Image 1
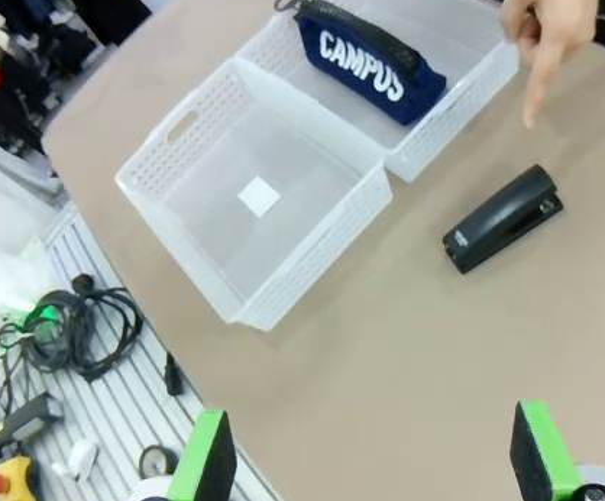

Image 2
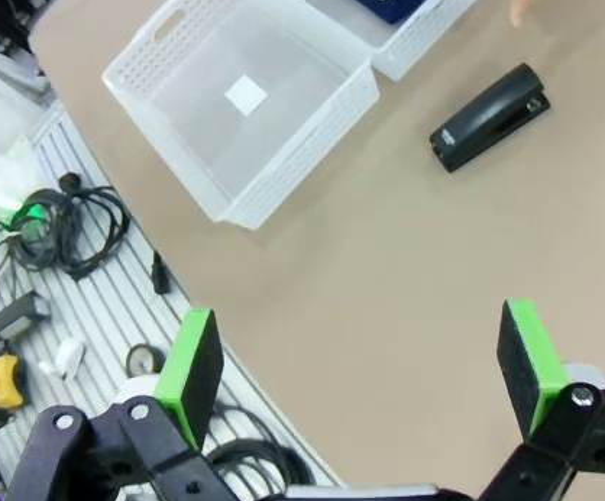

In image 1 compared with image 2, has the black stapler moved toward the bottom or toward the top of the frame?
toward the bottom
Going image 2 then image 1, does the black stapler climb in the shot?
no
